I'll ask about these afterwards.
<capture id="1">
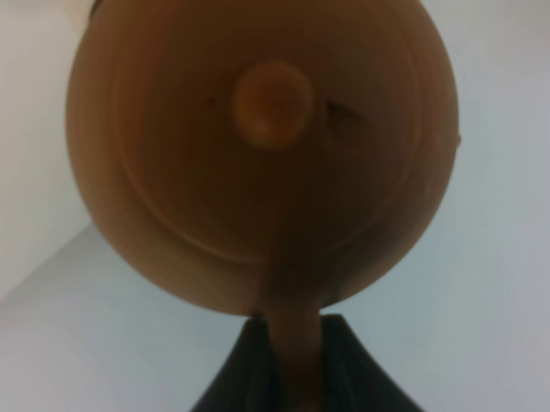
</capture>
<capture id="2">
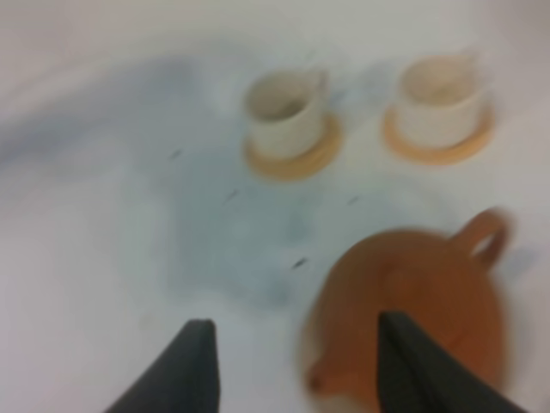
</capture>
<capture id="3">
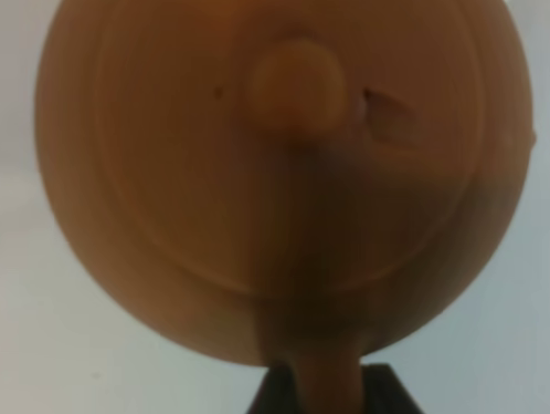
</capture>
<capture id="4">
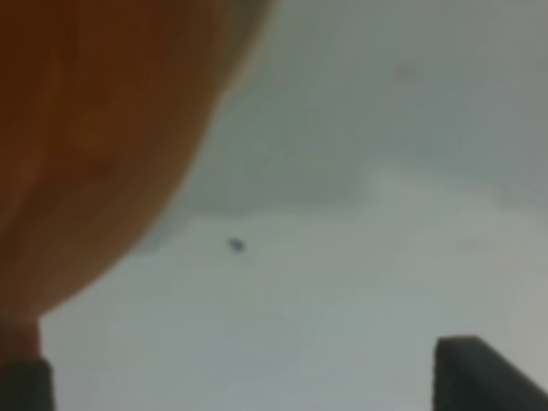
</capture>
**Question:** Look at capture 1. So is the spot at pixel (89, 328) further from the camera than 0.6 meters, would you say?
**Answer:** No

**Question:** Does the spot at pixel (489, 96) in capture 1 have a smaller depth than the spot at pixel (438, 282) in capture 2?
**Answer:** No

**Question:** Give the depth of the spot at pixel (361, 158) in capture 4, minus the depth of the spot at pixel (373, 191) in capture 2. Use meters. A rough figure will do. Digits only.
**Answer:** -0.18

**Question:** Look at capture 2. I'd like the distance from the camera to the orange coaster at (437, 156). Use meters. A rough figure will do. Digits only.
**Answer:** 0.35

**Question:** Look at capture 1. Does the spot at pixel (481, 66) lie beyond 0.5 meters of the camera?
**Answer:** No

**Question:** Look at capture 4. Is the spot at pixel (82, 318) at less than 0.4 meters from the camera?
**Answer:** Yes

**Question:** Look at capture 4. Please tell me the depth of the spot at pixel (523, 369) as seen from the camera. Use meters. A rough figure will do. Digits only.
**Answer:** 0.19

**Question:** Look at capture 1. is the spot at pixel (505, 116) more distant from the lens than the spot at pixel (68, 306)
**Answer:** No

